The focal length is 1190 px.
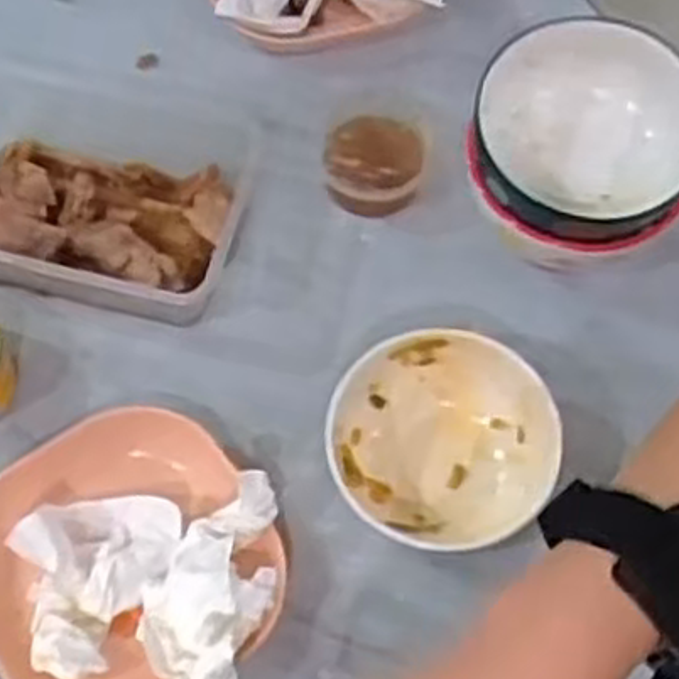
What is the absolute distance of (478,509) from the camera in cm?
59.4

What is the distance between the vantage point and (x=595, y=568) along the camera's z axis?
0.39 m

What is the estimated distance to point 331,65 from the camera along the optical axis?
2.332 ft

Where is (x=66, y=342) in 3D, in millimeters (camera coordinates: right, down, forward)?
(-148, 1, 640)

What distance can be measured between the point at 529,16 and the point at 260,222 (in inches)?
9.14

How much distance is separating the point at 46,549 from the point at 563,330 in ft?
0.97

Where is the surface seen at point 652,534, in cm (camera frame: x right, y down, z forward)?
(10.2, 6.4, 39.4)

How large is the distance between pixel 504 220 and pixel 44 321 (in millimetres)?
252

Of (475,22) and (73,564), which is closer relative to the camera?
(73,564)

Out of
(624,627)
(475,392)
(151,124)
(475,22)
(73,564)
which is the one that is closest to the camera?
(624,627)

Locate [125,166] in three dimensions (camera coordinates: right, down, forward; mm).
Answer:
(-122, -99, 676)

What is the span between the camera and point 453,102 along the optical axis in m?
0.71

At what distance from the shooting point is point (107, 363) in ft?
2.08

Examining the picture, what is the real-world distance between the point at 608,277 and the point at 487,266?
0.219 ft

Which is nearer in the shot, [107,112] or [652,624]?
[652,624]

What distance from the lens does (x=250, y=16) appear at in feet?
2.33

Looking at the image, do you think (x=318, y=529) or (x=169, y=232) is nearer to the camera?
(x=318, y=529)

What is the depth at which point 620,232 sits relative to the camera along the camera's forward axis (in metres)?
0.58

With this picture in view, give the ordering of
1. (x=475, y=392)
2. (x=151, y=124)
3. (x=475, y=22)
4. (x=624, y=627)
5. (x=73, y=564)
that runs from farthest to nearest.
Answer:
1. (x=475, y=22)
2. (x=151, y=124)
3. (x=475, y=392)
4. (x=73, y=564)
5. (x=624, y=627)

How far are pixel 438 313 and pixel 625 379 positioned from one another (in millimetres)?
105

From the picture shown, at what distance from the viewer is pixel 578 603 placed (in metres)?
0.39

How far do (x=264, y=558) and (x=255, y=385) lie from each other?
99 mm

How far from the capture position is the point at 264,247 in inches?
26.08
